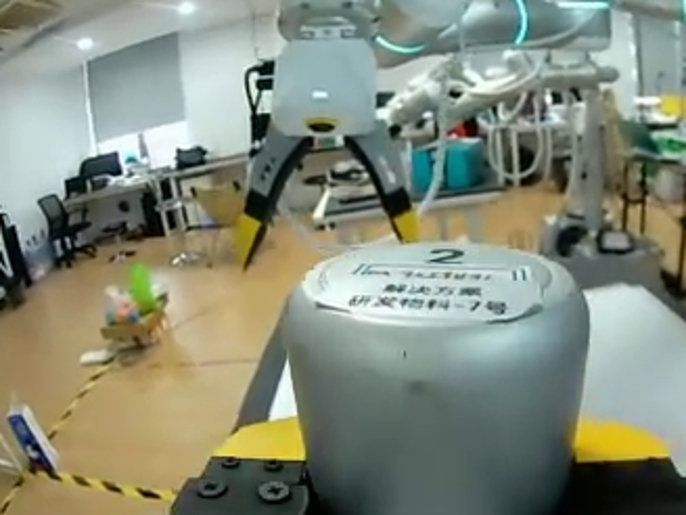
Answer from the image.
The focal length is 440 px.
* **3D distance between point x=212, y=344 and point x=651, y=423:** 2.39 metres.
* **deeper of point x=651, y=423 and point x=641, y=28:** Point x=641, y=28.
* **depth of point x=124, y=384:** 2.15 metres.
* **point x=668, y=3 distance to camera:** 0.47 metres.
* **point x=410, y=97 depth:** 1.65 metres.
* **point x=482, y=225 → point x=668, y=3 length:** 1.18 metres.
